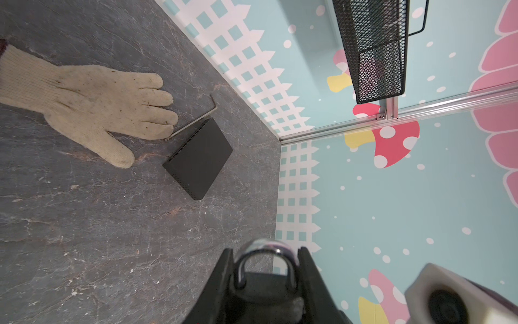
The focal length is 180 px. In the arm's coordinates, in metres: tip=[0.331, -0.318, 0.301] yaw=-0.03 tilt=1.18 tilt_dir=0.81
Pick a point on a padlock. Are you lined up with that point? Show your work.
Padlock: pixel (265, 283)
Spot straight below the gripper: (69, 234)
Offset right in the image ≈ -0.013 m (measured parallel to the ground, though from here the point appears right of the landing spot)
Offset up in the image ≈ -0.004 m
Image right, in the arm's axes = (cos(yaw), sin(yaw)) = (cos(-0.03), sin(-0.03)) = (1.000, -0.030)
Image up, in the arm's axes = (-sin(yaw), cos(yaw)) = (0.030, 1.000)
Move = offset right × image right + offset up × image up = -0.013 × (1.000, -0.030) + (-0.004) × (0.030, 1.000) = (-0.013, -0.004) m
New position = tip + move = (0.331, -0.318) + (-0.013, -0.004) = (0.318, -0.322) m
Length of the move = √((-0.013)² + (-0.004)²) = 0.014 m
Lined up (within 0.02 m)? 0.014 < 0.02, so yes
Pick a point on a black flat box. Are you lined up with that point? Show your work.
Black flat box: pixel (198, 160)
Spot straight below the gripper: (69, 234)
Offset right in the image ≈ 0.166 m
Offset up in the image ≈ 0.128 m
Image right, in the arm's axes = (cos(yaw), sin(yaw)) = (cos(-0.03), sin(-0.03)) = (1.000, -0.030)
Image up, in the arm's axes = (-sin(yaw), cos(yaw)) = (0.030, 1.000)
Move = offset right × image right + offset up × image up = 0.166 × (1.000, -0.030) + 0.128 × (0.030, 1.000) = (0.170, 0.123) m
New position = tip + move = (0.331, -0.318) + (0.170, 0.123) = (0.501, -0.195) m
Length of the move = √(0.170² + 0.123²) = 0.210 m
Lined up (within 0.02 m)? 0.210 ≥ 0.02, so no
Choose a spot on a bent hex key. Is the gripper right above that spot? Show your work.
Bent hex key: pixel (196, 121)
Spot straight below the gripper: (69, 234)
Offset right in the image ≈ 0.163 m
Offset up in the image ≈ 0.220 m
Image right, in the arm's axes = (cos(yaw), sin(yaw)) = (cos(-0.03), sin(-0.03)) = (1.000, -0.030)
Image up, in the arm's axes = (-sin(yaw), cos(yaw)) = (0.030, 1.000)
Move = offset right × image right + offset up × image up = 0.163 × (1.000, -0.030) + 0.220 × (0.030, 1.000) = (0.170, 0.215) m
New position = tip + move = (0.331, -0.318) + (0.170, 0.215) = (0.501, -0.103) m
Length of the move = √(0.170² + 0.215²) = 0.274 m
Lined up (within 0.02 m)? 0.274 ≥ 0.02, so no
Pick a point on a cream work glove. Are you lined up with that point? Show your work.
Cream work glove: pixel (84, 103)
Spot straight below the gripper: (69, 234)
Offset right in the image ≈ -0.025 m (measured parallel to the ground, though from here the point appears right of the landing spot)
Offset up in the image ≈ 0.162 m
Image right, in the arm's axes = (cos(yaw), sin(yaw)) = (cos(-0.03), sin(-0.03)) = (1.000, -0.030)
Image up, in the arm's axes = (-sin(yaw), cos(yaw)) = (0.030, 1.000)
Move = offset right × image right + offset up × image up = -0.025 × (1.000, -0.030) + 0.162 × (0.030, 1.000) = (-0.020, 0.163) m
New position = tip + move = (0.331, -0.318) + (-0.020, 0.163) = (0.311, -0.155) m
Length of the move = √((-0.020)² + 0.163²) = 0.164 m
Lined up (within 0.02 m)? 0.164 ≥ 0.02, so no
